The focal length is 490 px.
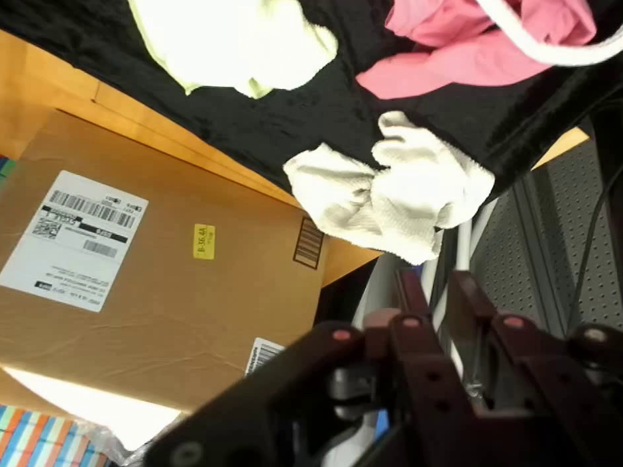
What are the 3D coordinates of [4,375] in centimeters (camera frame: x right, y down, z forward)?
(-44.8, 20.8, 74.6)

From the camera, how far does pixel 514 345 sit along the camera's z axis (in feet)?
0.379

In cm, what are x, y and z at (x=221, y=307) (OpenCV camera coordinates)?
(-10.9, 9.0, 60.6)

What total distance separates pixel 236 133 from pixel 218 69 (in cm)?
15.2

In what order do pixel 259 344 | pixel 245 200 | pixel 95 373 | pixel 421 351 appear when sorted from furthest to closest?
pixel 245 200
pixel 259 344
pixel 95 373
pixel 421 351

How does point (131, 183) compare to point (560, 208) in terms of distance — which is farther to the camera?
point (560, 208)

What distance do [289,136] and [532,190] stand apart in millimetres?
1002

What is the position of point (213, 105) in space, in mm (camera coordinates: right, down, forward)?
(-113, -150, 580)

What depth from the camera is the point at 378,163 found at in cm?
60.1

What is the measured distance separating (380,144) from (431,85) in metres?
0.091

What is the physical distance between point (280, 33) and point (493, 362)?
388mm

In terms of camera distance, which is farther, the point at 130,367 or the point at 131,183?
the point at 131,183

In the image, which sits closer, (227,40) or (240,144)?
(227,40)

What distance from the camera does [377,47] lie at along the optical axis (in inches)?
18.28

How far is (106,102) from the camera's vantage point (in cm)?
61.7

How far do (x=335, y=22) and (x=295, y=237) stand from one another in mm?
317

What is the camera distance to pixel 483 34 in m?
0.381

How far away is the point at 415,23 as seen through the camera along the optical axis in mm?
410

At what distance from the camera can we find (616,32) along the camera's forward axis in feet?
1.193

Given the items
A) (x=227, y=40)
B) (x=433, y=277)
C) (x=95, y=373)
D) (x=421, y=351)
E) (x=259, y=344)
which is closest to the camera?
(x=421, y=351)

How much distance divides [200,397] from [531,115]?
0.467 meters

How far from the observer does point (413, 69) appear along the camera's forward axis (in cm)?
45.1

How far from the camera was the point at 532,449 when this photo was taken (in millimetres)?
84
